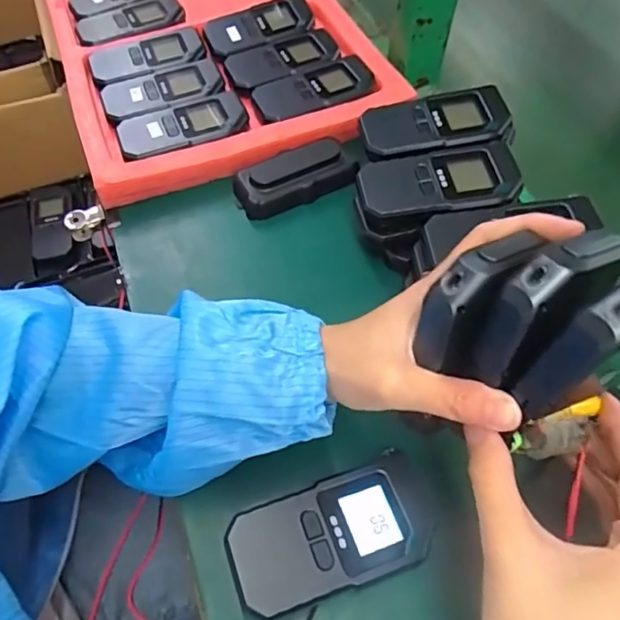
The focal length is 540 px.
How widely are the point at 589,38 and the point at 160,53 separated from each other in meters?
0.54

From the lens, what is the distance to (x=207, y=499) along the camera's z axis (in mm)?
341

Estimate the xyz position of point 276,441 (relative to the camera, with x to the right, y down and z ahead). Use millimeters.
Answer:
(-19, 71, 305)

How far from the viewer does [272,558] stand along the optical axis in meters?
0.30

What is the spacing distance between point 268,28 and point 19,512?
0.51 metres

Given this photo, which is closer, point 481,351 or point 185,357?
point 481,351

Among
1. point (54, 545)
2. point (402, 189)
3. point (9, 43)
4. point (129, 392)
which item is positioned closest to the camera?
point (129, 392)

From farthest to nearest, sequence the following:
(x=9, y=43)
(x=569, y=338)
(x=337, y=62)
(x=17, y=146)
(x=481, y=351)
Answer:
(x=9, y=43), (x=17, y=146), (x=337, y=62), (x=481, y=351), (x=569, y=338)

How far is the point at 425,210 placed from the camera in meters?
0.39

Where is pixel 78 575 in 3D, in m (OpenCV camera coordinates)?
(-0.199, 0.226, 0.470)

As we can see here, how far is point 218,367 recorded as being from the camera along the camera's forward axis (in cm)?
29.0

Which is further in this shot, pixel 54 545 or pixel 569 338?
pixel 54 545

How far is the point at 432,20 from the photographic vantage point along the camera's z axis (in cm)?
47.4

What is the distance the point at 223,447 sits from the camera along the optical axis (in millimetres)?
299

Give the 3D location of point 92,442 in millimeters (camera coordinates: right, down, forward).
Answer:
(-133, 80, 329)

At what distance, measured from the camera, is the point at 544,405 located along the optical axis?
0.25 m

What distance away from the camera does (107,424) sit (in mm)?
324

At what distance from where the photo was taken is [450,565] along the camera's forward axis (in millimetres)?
323

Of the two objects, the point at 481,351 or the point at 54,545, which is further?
the point at 54,545

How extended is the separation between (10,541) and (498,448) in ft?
1.23

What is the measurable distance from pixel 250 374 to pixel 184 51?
1.288 ft

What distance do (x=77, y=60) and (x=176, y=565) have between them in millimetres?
502

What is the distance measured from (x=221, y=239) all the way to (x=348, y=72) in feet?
0.67
